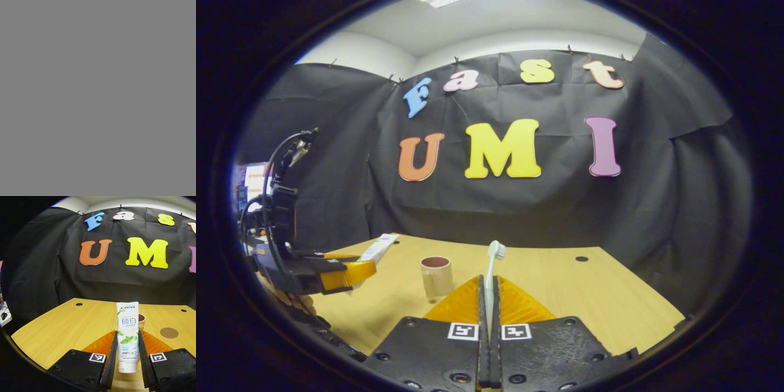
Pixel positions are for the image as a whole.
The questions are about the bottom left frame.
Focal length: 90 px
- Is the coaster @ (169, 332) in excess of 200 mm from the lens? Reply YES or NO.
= YES
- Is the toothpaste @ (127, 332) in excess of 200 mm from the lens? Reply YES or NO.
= NO
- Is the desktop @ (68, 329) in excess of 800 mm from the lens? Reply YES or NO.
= NO
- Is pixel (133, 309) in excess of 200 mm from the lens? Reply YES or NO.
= NO
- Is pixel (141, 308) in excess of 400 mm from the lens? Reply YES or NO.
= YES
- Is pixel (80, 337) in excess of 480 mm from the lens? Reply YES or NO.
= NO
